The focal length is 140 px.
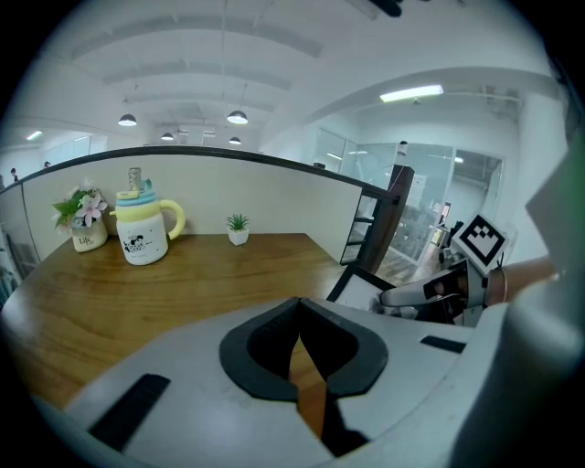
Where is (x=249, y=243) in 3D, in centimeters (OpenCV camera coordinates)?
(-14.9, 3.7, 42.1)

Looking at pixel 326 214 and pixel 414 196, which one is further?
pixel 414 196

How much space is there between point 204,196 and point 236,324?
16.78 inches

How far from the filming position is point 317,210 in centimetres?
57.2

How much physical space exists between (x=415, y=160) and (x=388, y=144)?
0.809m

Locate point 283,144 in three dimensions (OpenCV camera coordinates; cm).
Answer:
(-33.3, -233.1, 331.4)

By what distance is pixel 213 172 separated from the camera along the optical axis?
35.6 cm

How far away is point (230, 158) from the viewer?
0.364m

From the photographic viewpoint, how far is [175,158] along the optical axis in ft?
0.954

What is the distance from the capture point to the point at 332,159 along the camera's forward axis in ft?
10.792

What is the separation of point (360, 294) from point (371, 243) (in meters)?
1.022

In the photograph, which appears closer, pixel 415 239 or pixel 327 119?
pixel 415 239

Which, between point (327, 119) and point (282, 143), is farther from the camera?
point (282, 143)

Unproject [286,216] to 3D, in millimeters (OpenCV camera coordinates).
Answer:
(-37, -60, 520)

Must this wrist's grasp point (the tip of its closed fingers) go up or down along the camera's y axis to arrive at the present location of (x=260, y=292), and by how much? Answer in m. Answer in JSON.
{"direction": "down", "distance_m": 0.067}

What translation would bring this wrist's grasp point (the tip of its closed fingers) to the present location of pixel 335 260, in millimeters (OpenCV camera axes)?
(117, 38, 308)

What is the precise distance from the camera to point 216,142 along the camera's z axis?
3.974 m

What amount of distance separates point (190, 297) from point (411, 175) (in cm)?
147.5

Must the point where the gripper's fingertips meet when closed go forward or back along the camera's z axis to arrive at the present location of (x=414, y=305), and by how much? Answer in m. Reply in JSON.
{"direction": "forward", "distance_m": 0.021}

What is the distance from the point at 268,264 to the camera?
1.128ft

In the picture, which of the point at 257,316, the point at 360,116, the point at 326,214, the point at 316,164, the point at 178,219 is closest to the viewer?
the point at 257,316

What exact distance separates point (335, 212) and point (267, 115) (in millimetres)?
4888

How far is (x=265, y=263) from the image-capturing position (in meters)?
0.344

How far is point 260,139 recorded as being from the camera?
169.64 inches

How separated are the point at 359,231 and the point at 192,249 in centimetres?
105.9

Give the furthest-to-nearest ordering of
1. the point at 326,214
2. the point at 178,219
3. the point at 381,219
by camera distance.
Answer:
the point at 381,219 > the point at 326,214 > the point at 178,219

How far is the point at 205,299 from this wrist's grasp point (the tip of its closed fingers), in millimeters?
210
